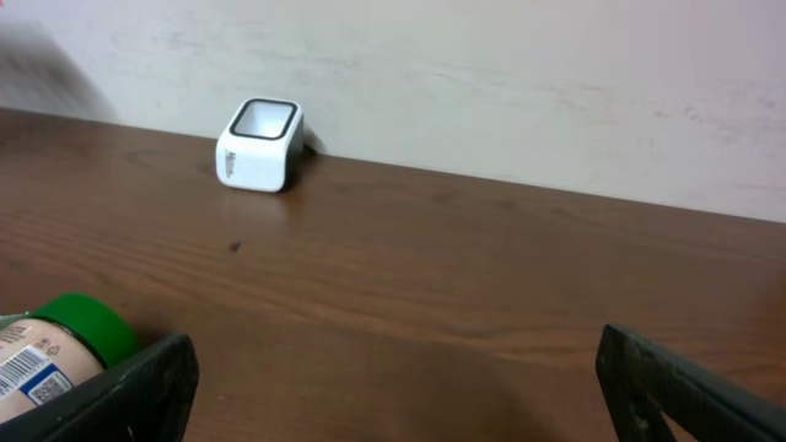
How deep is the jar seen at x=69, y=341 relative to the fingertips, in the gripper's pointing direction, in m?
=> roughly 0.093 m
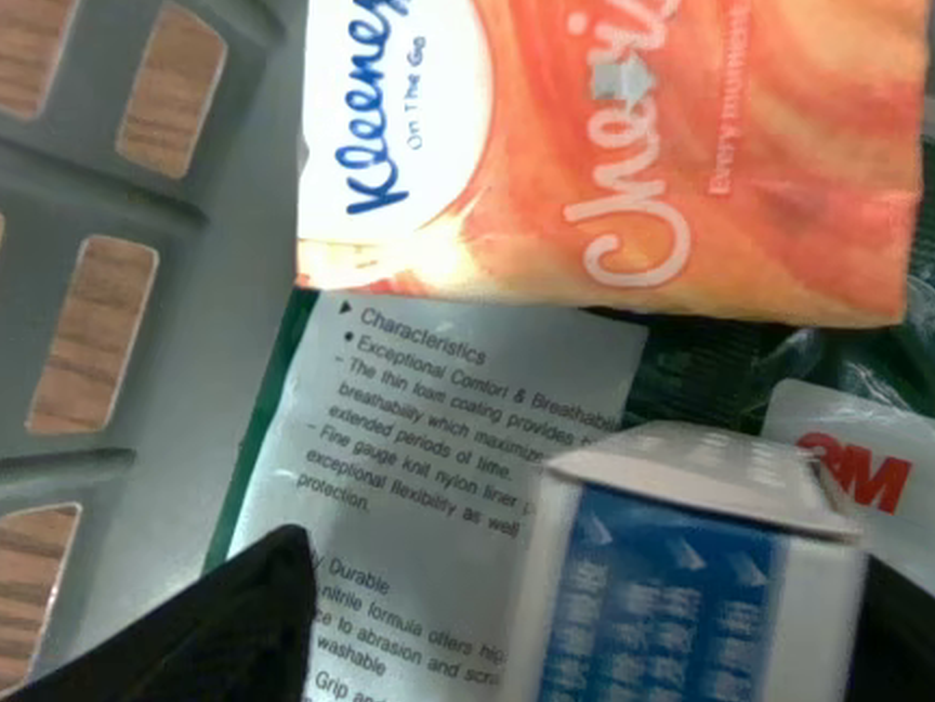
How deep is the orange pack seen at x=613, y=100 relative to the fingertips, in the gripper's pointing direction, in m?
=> roughly 0.011 m
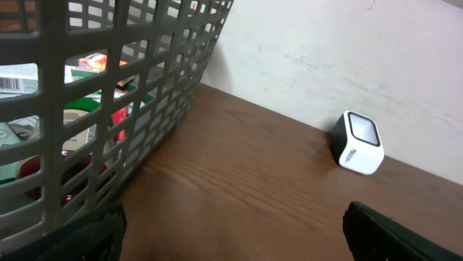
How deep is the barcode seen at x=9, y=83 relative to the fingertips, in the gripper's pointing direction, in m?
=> roughly 0.203 m
